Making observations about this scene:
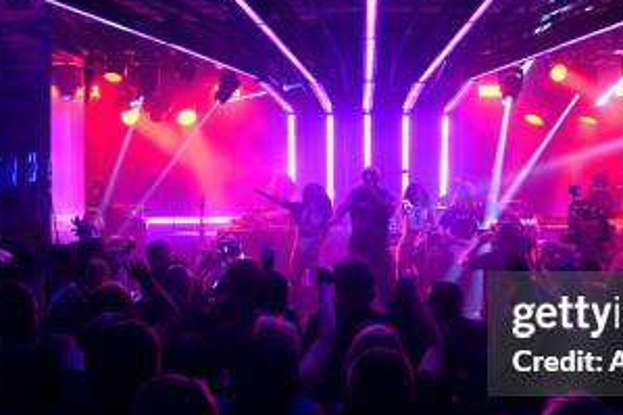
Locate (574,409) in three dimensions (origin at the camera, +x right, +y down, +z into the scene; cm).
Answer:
(68, 53, 250)

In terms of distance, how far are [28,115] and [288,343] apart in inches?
325

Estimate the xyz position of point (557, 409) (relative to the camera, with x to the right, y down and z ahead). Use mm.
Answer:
(652, 537, 2550)

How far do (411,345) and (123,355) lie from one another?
5.27 feet

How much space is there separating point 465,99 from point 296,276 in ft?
40.8

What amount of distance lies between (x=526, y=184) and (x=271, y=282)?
17.2 m

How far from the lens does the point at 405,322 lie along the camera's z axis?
4428mm

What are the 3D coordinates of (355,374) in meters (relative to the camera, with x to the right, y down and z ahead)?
(0.13, 0.50, 2.95)

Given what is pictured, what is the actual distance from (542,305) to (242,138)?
54.8 feet

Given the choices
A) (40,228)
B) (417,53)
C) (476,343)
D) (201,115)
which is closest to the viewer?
(476,343)

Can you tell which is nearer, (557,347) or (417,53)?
(557,347)

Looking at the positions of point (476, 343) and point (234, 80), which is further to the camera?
point (234, 80)

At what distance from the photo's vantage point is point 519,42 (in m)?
10.2

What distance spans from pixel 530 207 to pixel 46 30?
12942mm

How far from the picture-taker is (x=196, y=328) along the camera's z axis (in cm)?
465

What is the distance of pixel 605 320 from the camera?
16.2 feet

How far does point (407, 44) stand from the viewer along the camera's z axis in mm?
13100

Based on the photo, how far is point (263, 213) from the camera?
44.3 ft

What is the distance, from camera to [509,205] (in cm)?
1893

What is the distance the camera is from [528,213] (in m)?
19.2

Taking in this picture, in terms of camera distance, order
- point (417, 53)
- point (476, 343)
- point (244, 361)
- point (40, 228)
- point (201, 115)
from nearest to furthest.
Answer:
point (244, 361), point (476, 343), point (40, 228), point (417, 53), point (201, 115)

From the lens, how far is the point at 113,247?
8.86 m

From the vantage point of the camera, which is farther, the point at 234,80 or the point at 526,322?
the point at 234,80
